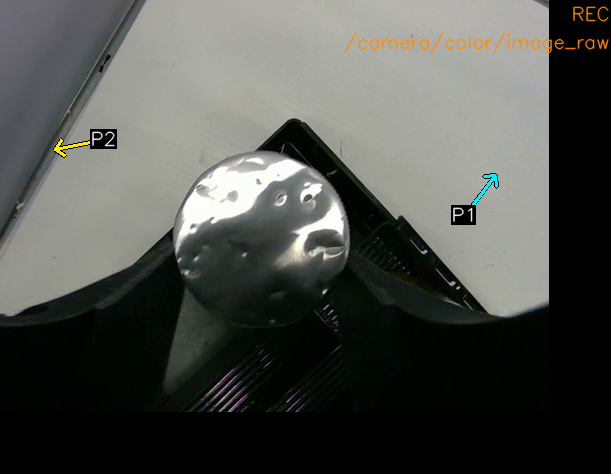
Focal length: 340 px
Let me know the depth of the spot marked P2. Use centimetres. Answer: That's 29.4 cm.
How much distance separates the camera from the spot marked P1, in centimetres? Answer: Somewhere near 26.7 cm.
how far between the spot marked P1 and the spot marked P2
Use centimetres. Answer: My estimate is 37.3 cm.
